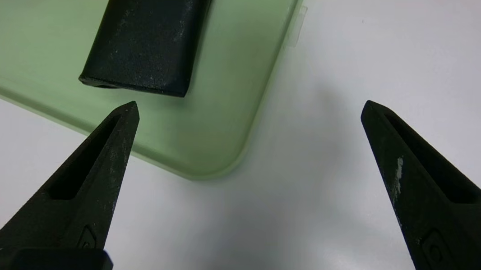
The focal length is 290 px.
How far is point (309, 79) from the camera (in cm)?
19.8
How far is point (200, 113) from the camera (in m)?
0.209
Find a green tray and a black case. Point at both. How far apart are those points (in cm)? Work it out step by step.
Green tray: at (16, 25), depth ≈ 26.2 cm
Black case: at (142, 54), depth ≈ 18.7 cm
Difference in the image plane ≈ 14.3 cm
Depth difference = 26.2 − 18.7 = 7.5 cm
Total distance = √(difference in the image plane² + depth difference²) = √(14.3² + 7.5²) = 16.1 cm
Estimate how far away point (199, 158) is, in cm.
20.4
